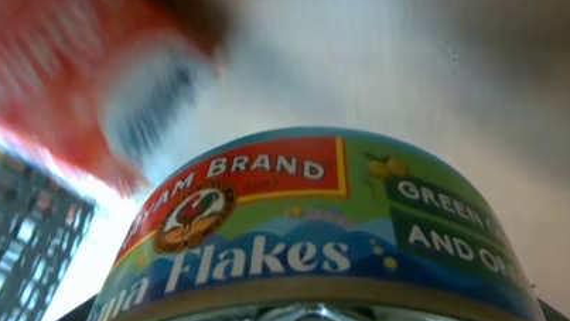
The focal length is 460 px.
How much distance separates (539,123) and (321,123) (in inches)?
2.88

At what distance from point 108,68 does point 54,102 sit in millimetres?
15

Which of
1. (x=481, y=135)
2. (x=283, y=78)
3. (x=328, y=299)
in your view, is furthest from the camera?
(x=283, y=78)

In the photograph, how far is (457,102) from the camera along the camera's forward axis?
104 mm

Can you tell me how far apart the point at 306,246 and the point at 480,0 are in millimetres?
50

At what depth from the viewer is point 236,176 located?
7.6cm

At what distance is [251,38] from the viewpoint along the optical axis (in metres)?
0.125

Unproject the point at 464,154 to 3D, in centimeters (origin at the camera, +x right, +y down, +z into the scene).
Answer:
(5.1, -0.2, 12.6)

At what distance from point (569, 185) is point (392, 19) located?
0.222ft

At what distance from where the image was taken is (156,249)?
0.236 ft

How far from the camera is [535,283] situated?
8.24 inches

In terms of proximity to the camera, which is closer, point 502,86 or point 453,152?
point 502,86

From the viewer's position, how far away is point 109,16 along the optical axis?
0.385 feet

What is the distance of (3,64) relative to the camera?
0.356 feet

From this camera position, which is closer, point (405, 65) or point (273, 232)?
point (273, 232)

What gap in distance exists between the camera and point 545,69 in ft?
0.263

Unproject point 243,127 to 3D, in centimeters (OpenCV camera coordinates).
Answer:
(-1.7, -1.4, 20.2)

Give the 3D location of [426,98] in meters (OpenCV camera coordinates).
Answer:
(0.035, -0.015, 0.109)

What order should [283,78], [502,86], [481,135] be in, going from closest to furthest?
1. [502,86]
2. [481,135]
3. [283,78]

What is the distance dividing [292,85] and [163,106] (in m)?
0.038

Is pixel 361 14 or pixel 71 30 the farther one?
pixel 71 30

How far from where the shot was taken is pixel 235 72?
151 millimetres

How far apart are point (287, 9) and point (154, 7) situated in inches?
1.64
